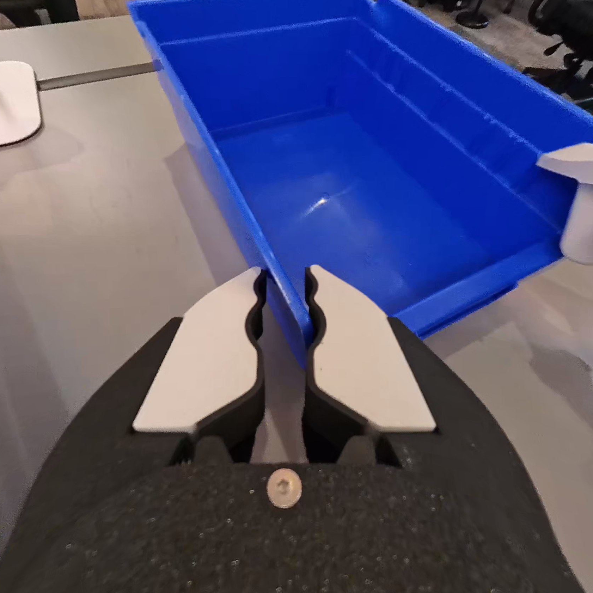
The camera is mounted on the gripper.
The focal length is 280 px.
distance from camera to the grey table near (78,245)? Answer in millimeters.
The grey table near (78,245) sits about 221 mm away.
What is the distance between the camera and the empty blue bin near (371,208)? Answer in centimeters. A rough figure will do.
Approximately 26 cm.
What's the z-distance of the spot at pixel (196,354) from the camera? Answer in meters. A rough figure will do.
Somewhere near 0.08 m.
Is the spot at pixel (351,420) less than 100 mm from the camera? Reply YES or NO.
YES
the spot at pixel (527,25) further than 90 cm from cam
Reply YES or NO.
YES
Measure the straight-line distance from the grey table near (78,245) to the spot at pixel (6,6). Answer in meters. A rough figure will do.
Just about 1.79 m.
